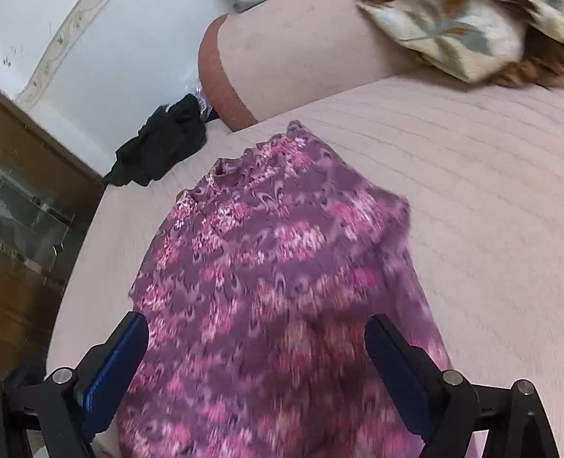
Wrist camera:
### Estimate, in the real 3D scene, the distance from the surface at (375,149) to the surface at (51,231).
approximately 118.5 centimeters

### Camera-to-surface at (451,368) range?
approximately 20.4 centimeters

### How much deeper does the surface at (41,128) sit in the image than the surface at (375,149)?
approximately 47.6 centimeters

### I'd like to know which is nearer the camera: the surface at (409,134) or the surface at (408,444).
the surface at (408,444)

### Tell me which of the surface at (51,231) and the surface at (169,220) sits nearer to the lens.
the surface at (169,220)

